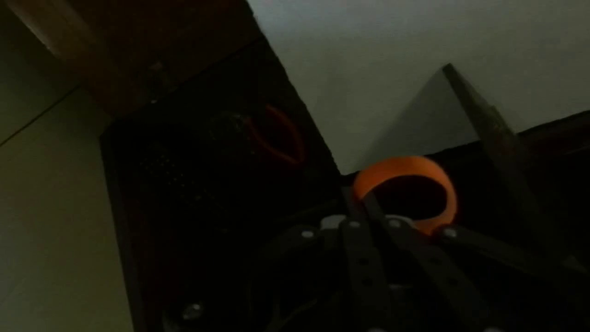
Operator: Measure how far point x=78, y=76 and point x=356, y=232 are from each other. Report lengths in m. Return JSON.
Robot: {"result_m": 0.387}
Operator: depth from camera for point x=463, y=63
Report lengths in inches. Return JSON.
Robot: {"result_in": 12.7}
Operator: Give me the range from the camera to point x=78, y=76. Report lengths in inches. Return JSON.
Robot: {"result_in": 14.8}
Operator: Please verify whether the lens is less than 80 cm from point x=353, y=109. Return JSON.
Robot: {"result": true}
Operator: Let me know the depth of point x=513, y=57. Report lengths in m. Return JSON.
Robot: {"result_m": 0.315}
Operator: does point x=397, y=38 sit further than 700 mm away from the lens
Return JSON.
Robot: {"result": false}
